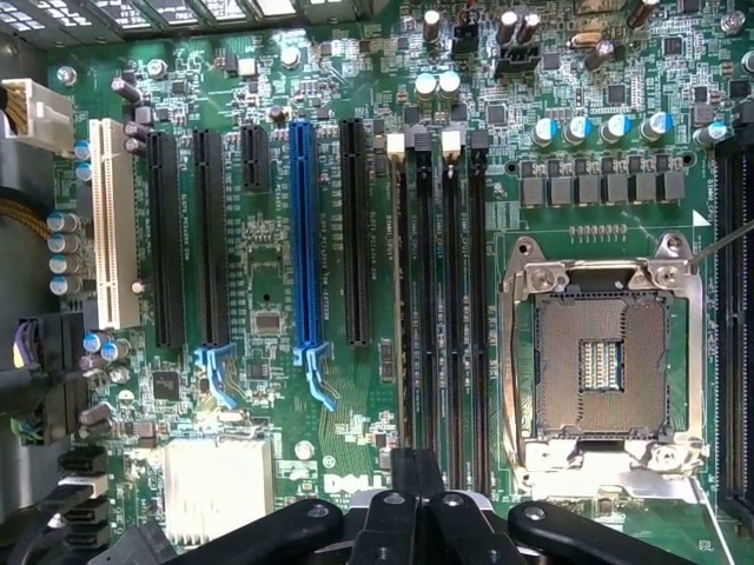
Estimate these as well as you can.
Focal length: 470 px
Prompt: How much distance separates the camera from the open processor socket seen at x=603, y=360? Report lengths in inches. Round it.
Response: 7 inches.

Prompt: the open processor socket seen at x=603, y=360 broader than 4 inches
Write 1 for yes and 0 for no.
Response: 0

